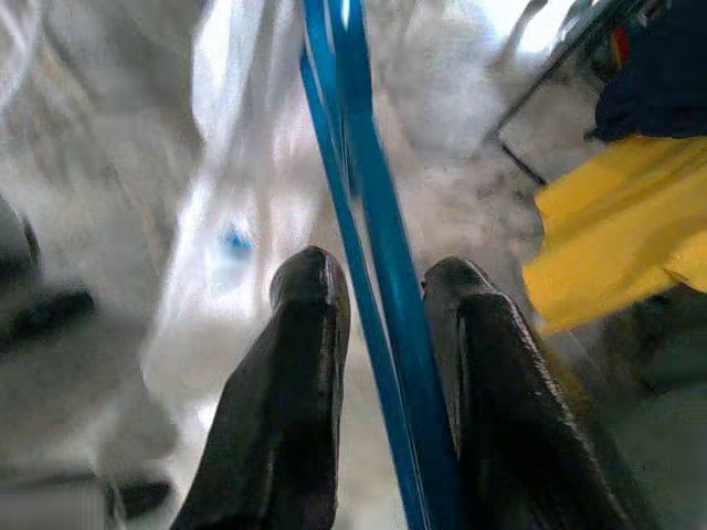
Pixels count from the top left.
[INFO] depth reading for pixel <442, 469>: 7.0 cm
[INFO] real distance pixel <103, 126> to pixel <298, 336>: 110.4 cm
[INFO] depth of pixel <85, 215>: 88.0 cm
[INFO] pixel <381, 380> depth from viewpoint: 11.2 cm
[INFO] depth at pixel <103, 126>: 97.8 cm
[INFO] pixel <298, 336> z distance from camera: 6.7 cm
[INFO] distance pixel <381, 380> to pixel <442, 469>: 4.3 cm
